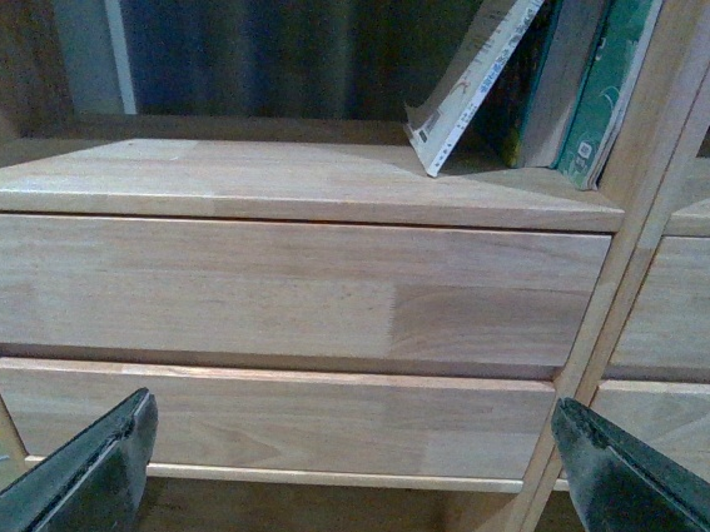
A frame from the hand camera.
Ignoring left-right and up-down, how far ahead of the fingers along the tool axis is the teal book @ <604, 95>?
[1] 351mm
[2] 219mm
[1]
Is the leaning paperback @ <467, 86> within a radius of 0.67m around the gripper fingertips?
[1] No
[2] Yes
[2]
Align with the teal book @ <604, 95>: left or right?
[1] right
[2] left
[1]
